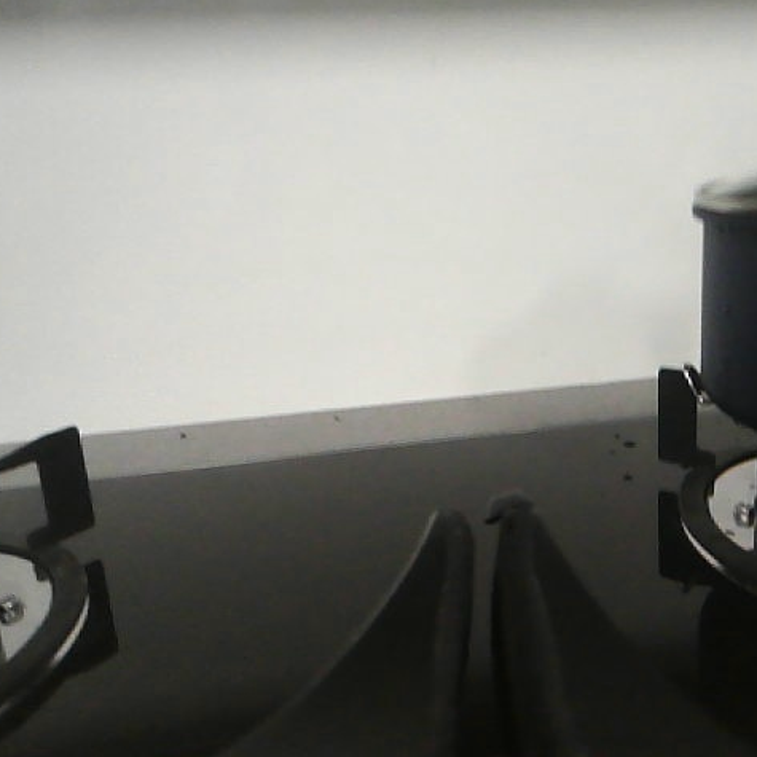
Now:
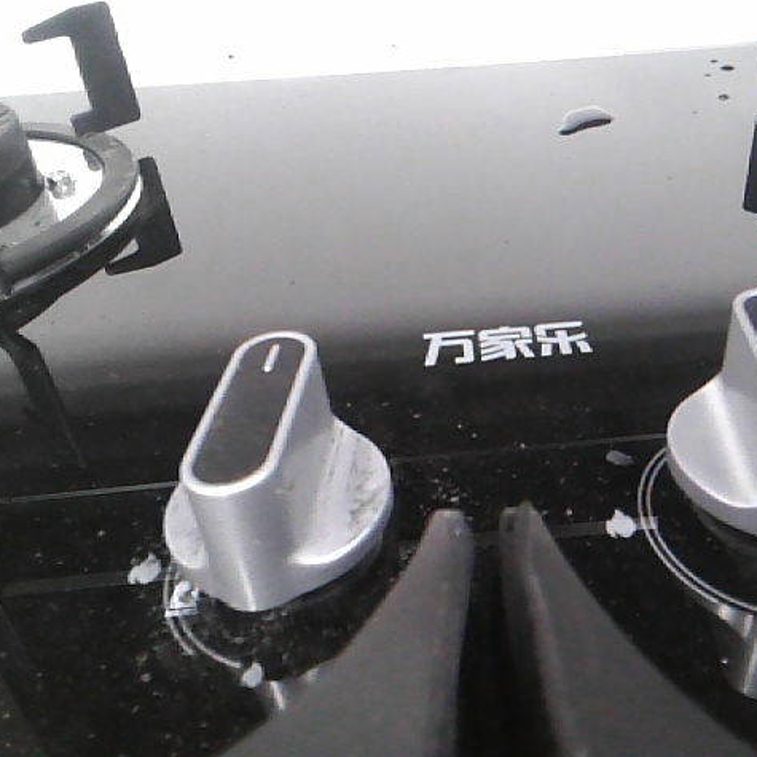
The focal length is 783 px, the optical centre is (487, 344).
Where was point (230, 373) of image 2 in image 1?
out of view
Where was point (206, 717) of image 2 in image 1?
out of view
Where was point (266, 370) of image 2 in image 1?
out of view
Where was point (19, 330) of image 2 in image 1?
out of view
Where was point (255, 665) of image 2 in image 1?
out of view
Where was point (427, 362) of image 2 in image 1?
out of view
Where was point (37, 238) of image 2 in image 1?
out of view
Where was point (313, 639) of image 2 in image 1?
out of view
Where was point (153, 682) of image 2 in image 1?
out of view
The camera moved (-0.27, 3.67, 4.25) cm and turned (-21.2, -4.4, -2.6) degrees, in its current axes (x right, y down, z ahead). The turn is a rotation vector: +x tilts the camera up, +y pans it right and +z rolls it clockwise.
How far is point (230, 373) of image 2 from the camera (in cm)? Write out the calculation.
In image 1: out of view, so can't triangulate
Depth by eye ≈ 15.2 cm
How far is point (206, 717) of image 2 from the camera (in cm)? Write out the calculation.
In image 1: out of view, so can't triangulate
Depth by eye ≈ 13.9 cm
